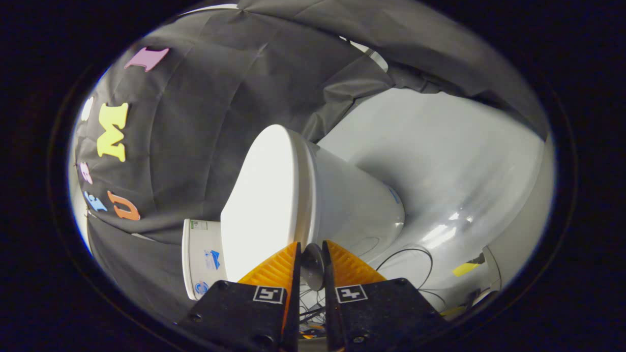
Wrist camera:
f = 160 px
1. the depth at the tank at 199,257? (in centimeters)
36.1 centimeters
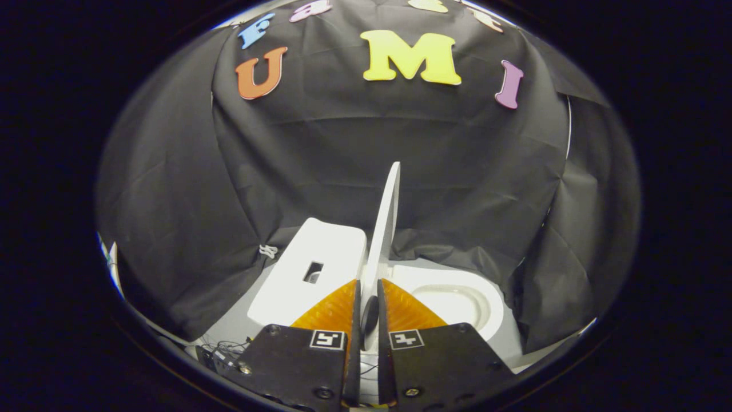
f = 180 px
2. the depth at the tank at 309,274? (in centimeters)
37.3 centimeters
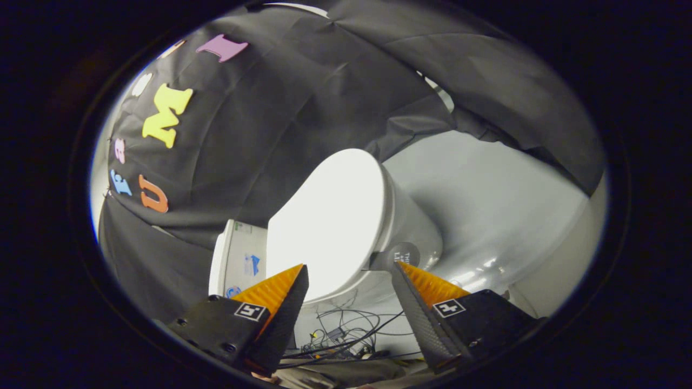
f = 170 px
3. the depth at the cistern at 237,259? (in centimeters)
42.5 centimeters
